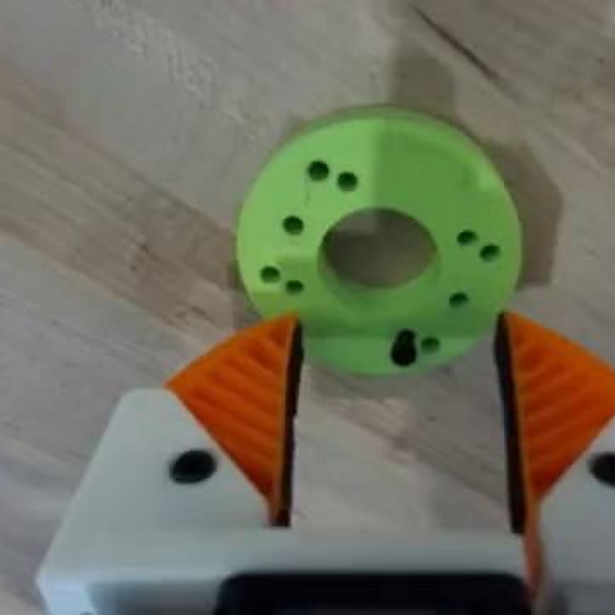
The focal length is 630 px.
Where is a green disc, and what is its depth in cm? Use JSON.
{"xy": [378, 159], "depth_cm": 17.7}
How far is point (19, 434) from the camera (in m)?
0.26
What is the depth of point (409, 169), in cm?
17.9
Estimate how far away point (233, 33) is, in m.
0.18
